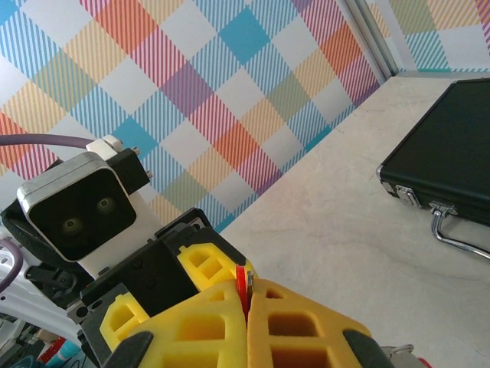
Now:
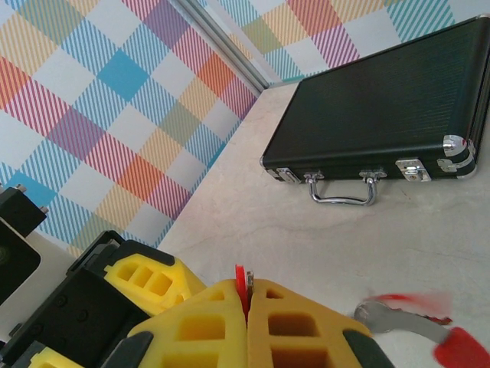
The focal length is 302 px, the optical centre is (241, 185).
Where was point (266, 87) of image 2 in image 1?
[395, 73]
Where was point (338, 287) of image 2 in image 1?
[445, 354]
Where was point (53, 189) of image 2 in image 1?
[155, 139]
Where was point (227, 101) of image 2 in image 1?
[344, 81]
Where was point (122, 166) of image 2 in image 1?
[222, 130]
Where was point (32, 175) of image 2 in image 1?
[141, 123]
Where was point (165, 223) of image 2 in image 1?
[249, 195]
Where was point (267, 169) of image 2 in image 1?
[382, 181]
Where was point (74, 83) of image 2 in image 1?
[196, 38]
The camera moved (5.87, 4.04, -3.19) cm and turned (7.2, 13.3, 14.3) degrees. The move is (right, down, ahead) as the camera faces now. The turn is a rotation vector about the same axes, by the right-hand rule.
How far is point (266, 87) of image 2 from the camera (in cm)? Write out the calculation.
Same point in image 1: (395, 73)
Lens distortion: small
With the camera's turn undone = (395, 73) rotated by (-7.2, -13.3, -14.3) degrees = (288, 98)
Parallax in x = 288 - 266 = 22 px
Pixels from centre = 288 - 241 = 47 px
Depth = (focal length * move right - pixels from centre * move ahead) / parallax = (302 * 5.87 - 47 * (-3.19)) / 22 = (1772.74 - (-149.93)) / 22 = 1922.67 / 22 = 87.4 cm
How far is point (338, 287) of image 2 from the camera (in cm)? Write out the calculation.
Same point in image 1: (445, 354)
Lens distortion: small
With the camera's turn undone = (445, 354) rotated by (-7.2, -13.3, -14.3) degrees = (401, 335)
Parallax in x = 401 - 338 = 63 px
Pixels from centre = 401 - 241 = 160 px
Depth = (focal length * move right - pixels from centre * move ahead) / parallax = (302 * 5.87 - 160 * (-3.19)) / 63 = (1772.74 - (-510.4)) / 63 = 2283.14 / 63 = 36.2 cm
